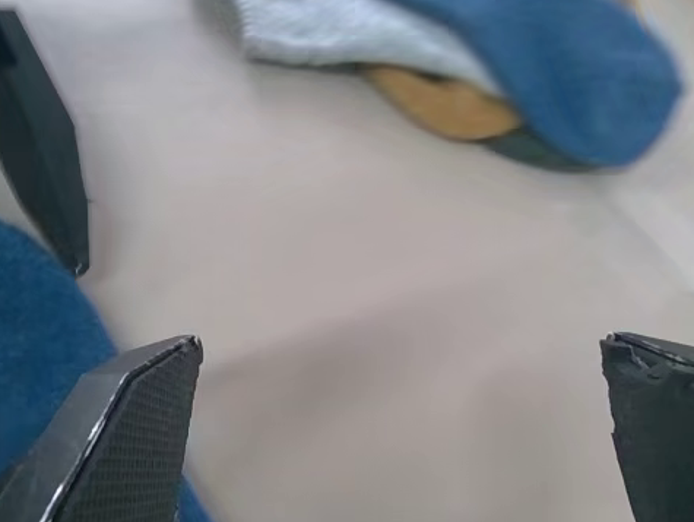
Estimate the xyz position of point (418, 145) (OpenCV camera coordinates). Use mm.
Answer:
(29, -46, 234)

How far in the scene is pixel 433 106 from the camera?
238 millimetres

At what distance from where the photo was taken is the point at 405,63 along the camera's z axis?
23.8 cm

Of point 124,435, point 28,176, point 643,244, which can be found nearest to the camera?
point 124,435

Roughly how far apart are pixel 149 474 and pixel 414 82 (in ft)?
0.658

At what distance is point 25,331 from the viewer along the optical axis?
134 millimetres

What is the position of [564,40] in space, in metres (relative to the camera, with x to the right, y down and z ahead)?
(0.089, -0.091, 0.239)

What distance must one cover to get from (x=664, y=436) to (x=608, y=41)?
20.9cm

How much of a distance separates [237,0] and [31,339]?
0.558 feet

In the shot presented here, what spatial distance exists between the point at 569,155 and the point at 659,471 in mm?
186

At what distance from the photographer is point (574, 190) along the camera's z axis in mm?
244

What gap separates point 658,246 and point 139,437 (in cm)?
22.8

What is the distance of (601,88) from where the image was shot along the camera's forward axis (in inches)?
9.29

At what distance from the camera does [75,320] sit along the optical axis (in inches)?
5.48

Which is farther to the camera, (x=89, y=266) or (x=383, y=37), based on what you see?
(x=383, y=37)

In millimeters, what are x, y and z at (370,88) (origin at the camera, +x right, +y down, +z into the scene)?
(10, -73, 247)

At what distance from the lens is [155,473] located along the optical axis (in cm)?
7.7

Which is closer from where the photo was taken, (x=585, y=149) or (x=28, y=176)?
(x=28, y=176)

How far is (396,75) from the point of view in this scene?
241 millimetres

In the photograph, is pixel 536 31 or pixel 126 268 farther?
pixel 536 31

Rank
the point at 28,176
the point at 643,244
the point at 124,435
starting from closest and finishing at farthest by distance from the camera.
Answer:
the point at 124,435, the point at 28,176, the point at 643,244

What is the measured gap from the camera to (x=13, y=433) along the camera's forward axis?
0.398 feet

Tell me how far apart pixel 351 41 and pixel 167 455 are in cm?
19.5
